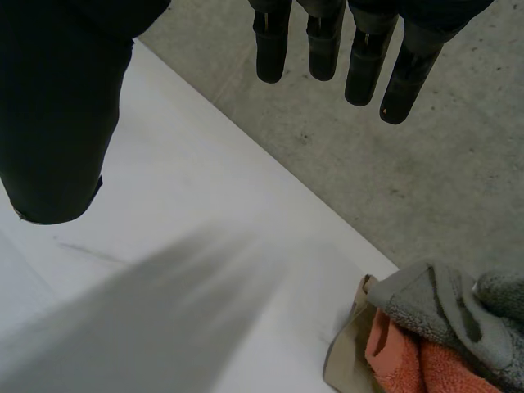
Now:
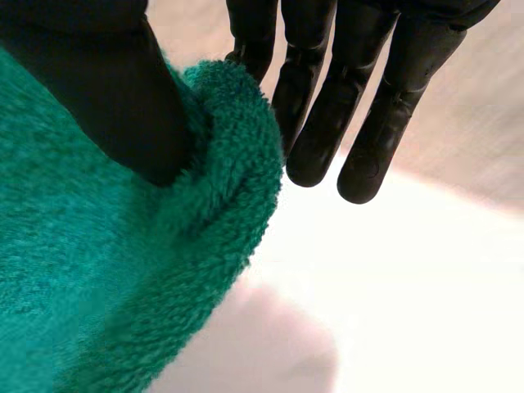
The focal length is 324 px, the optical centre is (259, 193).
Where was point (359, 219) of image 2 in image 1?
[251, 192]
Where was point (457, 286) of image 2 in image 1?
[302, 267]
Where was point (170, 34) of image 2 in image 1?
out of view
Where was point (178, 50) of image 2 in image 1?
out of view
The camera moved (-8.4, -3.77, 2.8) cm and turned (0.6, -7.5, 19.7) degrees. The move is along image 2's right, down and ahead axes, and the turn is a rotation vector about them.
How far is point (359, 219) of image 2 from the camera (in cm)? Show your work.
Same point in image 1: (251, 192)
Lens distortion: small
With the camera's turn undone = (251, 192) rotated by (-0.6, 7.5, -19.7) degrees = (293, 191)
Disparity in x = 293 - 359 = -66 px
Pixels from centre = 293 - 259 = 34 px
Depth = (focal length * move right - pixels from centre * move ahead) / disparity = (324 * (-8.4) - 34 * 2.8) / (-66) = (-2721.6 - 95.2) / (-66) = -2816.8 / (-66) = 42.7 cm
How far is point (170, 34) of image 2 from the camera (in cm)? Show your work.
Same point in image 1: out of view, so can't triangulate
Depth by eye: about 71.8 cm
